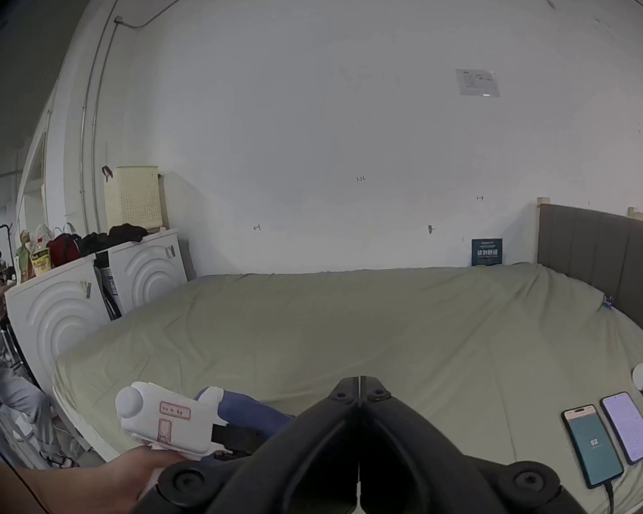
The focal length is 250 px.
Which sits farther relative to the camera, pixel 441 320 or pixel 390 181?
pixel 390 181

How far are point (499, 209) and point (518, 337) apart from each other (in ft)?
2.842

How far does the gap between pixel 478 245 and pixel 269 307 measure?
1068 millimetres

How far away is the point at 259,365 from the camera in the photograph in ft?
1.833

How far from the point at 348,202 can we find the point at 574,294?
3.631ft

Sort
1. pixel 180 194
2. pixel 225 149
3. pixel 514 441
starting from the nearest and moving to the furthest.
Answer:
pixel 514 441, pixel 225 149, pixel 180 194

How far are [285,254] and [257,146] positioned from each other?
2.202 feet

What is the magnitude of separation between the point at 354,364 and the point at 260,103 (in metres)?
1.477

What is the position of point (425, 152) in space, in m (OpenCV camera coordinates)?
(0.508, -0.542, 1.114)

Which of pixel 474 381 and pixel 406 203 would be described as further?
pixel 406 203

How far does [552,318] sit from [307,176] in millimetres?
1272

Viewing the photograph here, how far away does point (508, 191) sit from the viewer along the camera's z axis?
1.011 m

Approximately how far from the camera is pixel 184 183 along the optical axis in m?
1.602

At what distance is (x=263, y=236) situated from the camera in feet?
4.891

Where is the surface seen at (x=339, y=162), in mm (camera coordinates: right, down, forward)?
(82, -502, 1258)

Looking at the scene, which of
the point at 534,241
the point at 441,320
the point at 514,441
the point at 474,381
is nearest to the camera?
the point at 514,441

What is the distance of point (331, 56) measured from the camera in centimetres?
112.4

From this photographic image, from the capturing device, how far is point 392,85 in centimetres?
107.8

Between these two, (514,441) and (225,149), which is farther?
(225,149)

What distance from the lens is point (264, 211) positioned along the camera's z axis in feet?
4.766

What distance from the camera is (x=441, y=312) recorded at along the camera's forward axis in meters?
0.669

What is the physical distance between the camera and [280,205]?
1.413m

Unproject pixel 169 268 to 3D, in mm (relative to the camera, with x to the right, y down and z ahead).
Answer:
(-1011, 60, 1474)
